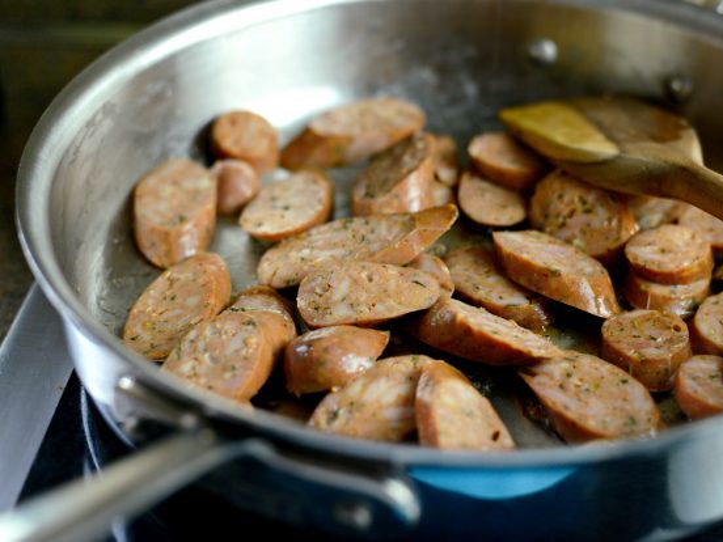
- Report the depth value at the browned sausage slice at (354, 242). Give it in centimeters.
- Somewhere near 45.8 cm.
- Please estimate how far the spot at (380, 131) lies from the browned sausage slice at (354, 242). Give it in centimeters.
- Somewhere around 6.6 cm.
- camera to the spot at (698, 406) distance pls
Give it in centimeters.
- Roughly 40.2 cm.
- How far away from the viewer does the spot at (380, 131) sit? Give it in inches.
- Estimated at 20.1 in.
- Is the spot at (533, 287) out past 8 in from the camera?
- yes
